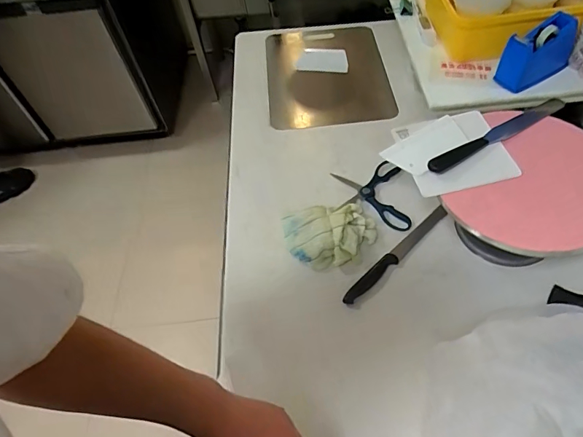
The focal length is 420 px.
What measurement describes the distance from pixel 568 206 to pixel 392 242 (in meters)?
0.278

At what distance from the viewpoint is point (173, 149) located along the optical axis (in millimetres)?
2385

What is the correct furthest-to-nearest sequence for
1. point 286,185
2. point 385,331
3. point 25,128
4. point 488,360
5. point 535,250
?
1. point 25,128
2. point 286,185
3. point 385,331
4. point 535,250
5. point 488,360

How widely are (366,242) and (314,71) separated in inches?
20.59

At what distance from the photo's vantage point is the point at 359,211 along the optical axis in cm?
77.2

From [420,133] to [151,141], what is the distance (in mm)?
2005

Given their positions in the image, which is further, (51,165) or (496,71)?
(51,165)

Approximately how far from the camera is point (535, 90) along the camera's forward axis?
2.425 feet

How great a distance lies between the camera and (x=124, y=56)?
1.982 meters

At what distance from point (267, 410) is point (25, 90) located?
2.399 m

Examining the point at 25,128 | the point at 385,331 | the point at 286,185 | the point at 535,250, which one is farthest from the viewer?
the point at 25,128

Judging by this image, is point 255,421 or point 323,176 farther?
point 323,176

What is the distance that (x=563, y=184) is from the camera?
60.0 cm

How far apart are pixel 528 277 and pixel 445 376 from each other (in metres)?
0.332

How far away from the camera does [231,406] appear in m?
0.439

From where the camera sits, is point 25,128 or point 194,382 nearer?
point 194,382

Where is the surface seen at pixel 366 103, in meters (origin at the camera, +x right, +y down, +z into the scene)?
(0.179, -0.269, 0.991)

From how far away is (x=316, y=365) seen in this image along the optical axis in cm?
64.3

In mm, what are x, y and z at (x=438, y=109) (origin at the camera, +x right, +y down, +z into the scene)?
(264, -194, 745)

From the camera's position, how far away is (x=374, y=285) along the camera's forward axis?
69.0cm

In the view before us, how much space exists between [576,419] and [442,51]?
67.5cm

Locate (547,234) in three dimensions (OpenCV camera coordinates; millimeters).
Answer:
(365, 22, 572)

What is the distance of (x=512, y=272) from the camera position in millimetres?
686
